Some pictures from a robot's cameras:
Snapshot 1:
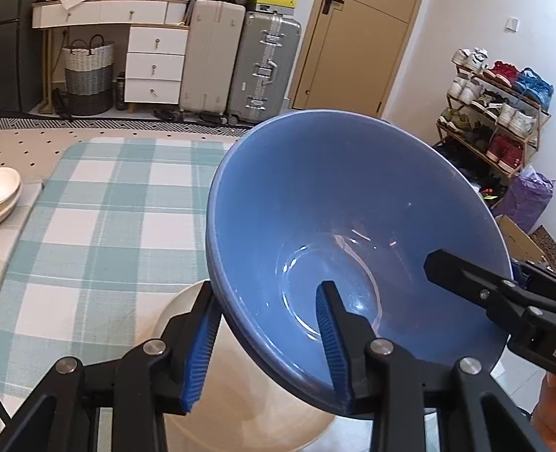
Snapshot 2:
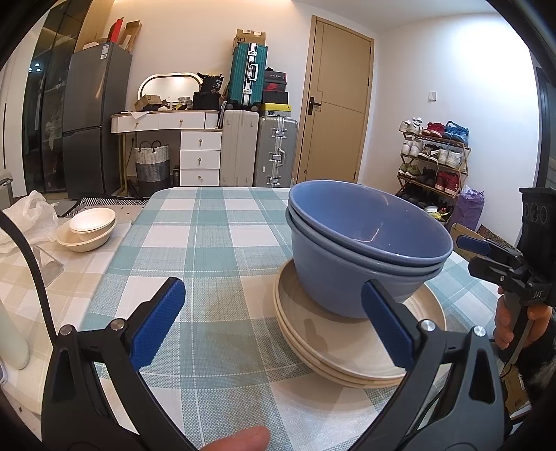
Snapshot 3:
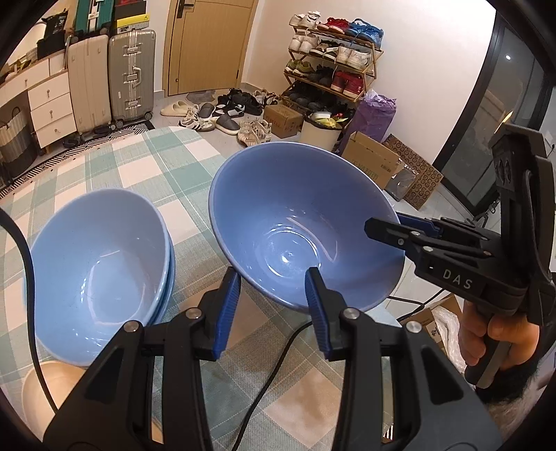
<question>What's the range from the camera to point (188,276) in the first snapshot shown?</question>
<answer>About 1.5 feet.</answer>
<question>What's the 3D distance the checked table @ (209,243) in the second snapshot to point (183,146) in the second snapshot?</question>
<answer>About 6.3 feet.</answer>
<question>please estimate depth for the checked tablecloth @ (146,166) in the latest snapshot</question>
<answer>About 1.3 feet.</answer>
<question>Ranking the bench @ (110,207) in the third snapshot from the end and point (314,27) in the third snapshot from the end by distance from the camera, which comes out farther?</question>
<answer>Point (314,27) in the third snapshot from the end.</answer>
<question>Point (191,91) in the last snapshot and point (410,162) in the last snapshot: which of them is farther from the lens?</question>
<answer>Point (191,91) in the last snapshot.</answer>
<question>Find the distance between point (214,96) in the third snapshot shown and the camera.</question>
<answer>About 7.6 feet.</answer>
